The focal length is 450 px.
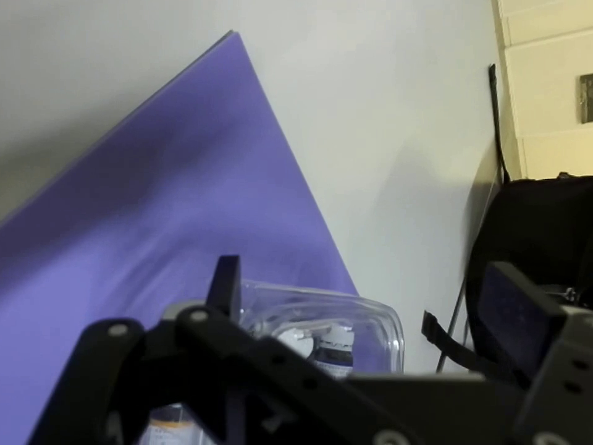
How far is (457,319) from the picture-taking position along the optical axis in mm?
635

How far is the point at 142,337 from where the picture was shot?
0.11 meters

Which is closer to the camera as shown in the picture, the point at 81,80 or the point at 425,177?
the point at 81,80

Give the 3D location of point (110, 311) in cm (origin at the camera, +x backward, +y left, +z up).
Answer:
(-19.4, 8.1, -3.9)

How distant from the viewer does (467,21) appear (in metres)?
0.68

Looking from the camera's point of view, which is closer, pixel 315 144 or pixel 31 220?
pixel 31 220

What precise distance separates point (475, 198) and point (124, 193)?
630 mm

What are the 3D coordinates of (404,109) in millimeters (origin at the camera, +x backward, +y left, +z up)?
(-472, -111, 116)

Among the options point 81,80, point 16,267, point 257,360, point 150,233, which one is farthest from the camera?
point 150,233

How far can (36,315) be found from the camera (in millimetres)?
169

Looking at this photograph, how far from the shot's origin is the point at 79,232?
0.602 ft

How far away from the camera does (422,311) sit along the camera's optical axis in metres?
0.52

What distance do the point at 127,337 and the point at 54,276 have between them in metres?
0.09

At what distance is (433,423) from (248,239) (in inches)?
7.62

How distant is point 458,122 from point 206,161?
1.594ft

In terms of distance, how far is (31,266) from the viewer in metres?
0.17

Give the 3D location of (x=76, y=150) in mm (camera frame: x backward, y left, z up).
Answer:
(-183, 90, 30)

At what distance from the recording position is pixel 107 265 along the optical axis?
0.19 metres

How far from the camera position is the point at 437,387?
9.5cm

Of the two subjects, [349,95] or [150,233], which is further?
[349,95]

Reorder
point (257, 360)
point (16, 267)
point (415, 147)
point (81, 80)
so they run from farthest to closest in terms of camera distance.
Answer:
point (415, 147)
point (81, 80)
point (16, 267)
point (257, 360)

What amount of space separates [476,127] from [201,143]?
593 mm

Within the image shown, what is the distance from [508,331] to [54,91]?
0.19m
